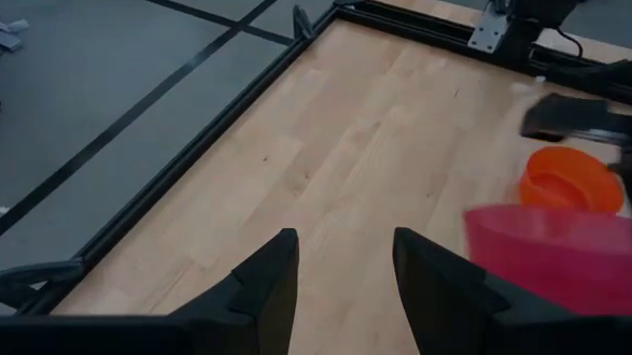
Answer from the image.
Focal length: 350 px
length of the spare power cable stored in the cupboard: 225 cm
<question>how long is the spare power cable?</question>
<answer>the spare power cable is 225 cm long.</answer>
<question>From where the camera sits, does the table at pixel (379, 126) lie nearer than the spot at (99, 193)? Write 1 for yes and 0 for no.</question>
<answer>1</answer>
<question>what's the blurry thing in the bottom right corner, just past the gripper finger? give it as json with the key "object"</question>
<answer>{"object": "pink bowl-like container"}</answer>
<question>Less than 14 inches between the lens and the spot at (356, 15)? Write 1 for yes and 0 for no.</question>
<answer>0</answer>
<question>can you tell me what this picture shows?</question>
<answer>a gripper's two black fingers over a light wooden tabletop with a black frame along its edges, with a pink container and an orange one off to the right.</answer>
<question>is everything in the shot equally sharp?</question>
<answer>no, the stuff close to the camera on the right side is noticeably blurry.</answer>
